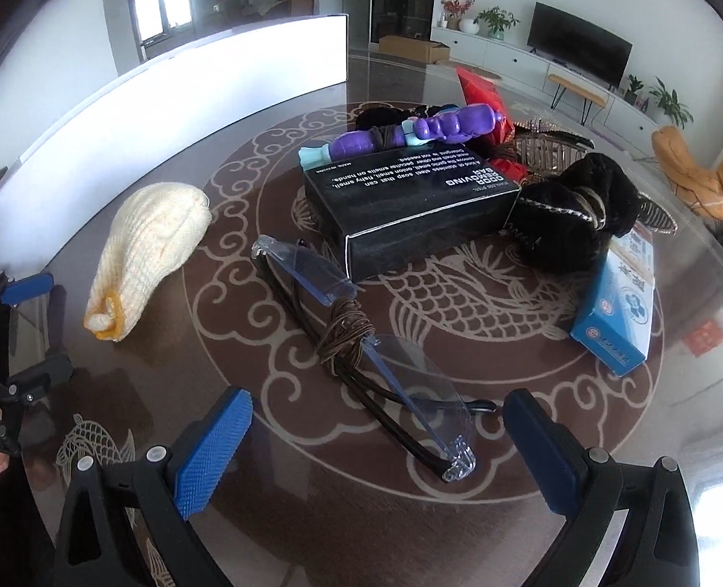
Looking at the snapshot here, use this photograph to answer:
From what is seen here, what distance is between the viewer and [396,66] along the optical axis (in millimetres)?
376

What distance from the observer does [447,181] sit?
0.131 metres

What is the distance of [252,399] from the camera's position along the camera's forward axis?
109 mm

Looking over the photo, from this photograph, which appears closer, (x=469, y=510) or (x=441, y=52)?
(x=469, y=510)

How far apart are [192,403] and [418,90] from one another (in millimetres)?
376

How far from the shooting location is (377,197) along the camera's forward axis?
0.122 meters

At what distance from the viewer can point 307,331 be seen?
0.409 ft

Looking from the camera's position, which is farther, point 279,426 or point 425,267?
point 425,267

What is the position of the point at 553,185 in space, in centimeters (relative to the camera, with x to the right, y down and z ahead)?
(9.9, -5.8, 12.6)

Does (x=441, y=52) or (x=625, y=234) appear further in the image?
(x=441, y=52)

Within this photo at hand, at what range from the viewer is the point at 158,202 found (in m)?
0.120

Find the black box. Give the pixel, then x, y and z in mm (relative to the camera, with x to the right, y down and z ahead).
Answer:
[410, 204], at (20, -37, 119)

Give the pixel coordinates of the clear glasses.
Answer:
(365, 343)

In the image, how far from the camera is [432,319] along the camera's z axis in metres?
0.129

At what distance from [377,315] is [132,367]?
12.7 cm

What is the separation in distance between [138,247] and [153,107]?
17.2 centimetres

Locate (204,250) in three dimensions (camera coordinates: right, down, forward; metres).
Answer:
(-0.091, -0.025, 0.154)

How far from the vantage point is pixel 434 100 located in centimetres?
28.0

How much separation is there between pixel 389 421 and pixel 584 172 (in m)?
0.161
